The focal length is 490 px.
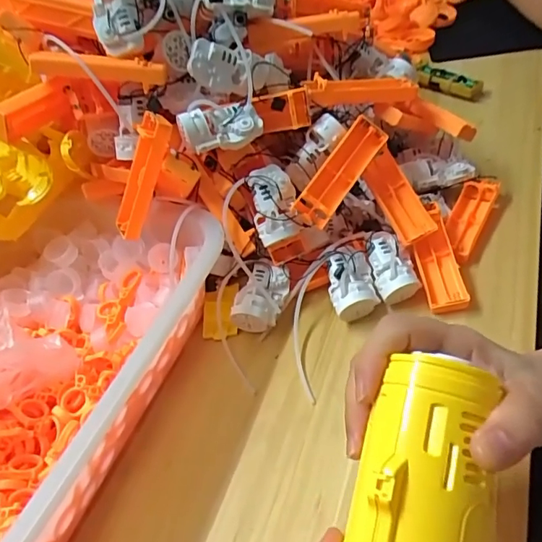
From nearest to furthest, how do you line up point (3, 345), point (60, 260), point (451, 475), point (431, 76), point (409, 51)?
point (451, 475)
point (3, 345)
point (60, 260)
point (431, 76)
point (409, 51)

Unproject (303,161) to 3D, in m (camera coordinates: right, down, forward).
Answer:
(0.031, -0.103, 0.458)

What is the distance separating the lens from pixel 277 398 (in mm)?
398

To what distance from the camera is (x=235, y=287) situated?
1.556ft

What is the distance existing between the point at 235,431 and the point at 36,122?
0.337m

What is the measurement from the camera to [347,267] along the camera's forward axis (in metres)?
0.433

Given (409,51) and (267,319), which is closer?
(267,319)

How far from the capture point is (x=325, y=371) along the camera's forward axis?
0.405 metres

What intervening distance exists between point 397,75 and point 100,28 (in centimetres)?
28.4

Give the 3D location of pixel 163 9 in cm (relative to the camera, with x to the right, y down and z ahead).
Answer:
(-9.6, -23.3, 43.3)

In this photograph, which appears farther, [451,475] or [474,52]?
[474,52]

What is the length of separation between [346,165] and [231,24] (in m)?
0.161

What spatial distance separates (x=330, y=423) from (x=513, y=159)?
380 millimetres

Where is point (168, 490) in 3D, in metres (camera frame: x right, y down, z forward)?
(-0.077, 0.164, 0.364)

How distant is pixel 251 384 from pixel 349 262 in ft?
0.450

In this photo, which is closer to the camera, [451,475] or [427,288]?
[451,475]

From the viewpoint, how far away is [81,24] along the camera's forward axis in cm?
43.4

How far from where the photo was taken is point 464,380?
0.213 metres

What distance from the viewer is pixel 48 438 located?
0.380 meters

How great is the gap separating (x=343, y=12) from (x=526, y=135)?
27.3cm

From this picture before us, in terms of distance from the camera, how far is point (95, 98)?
16.79 inches

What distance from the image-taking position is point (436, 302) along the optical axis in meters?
0.420

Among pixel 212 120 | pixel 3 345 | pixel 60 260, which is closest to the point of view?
pixel 3 345
